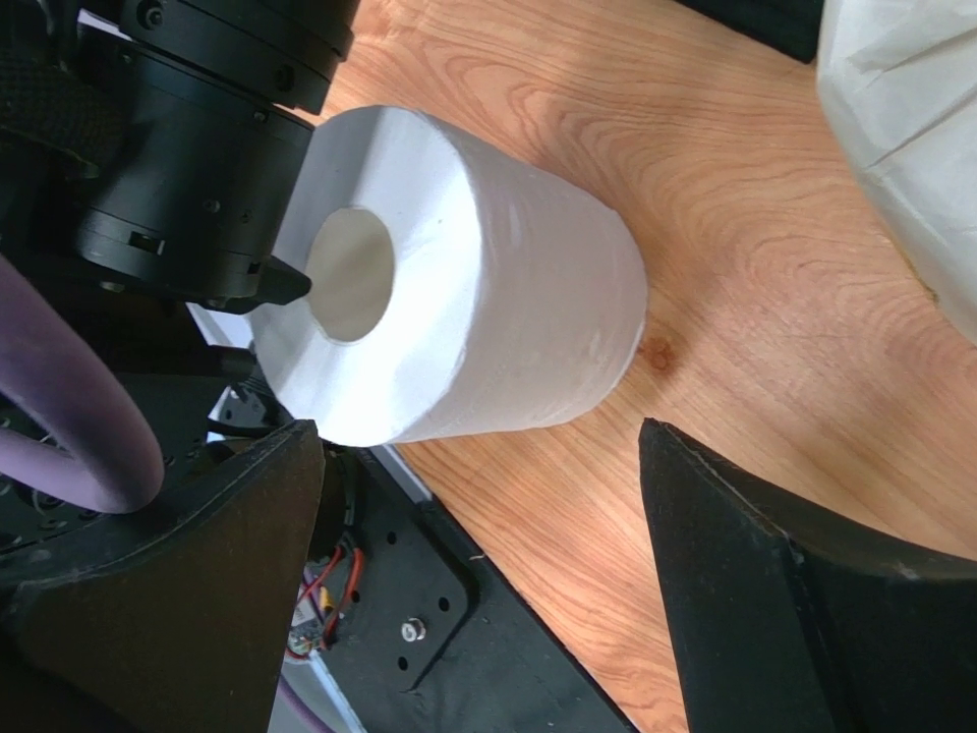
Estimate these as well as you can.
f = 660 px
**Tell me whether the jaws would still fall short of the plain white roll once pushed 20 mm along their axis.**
yes

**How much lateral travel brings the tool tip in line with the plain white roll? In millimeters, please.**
4 mm left

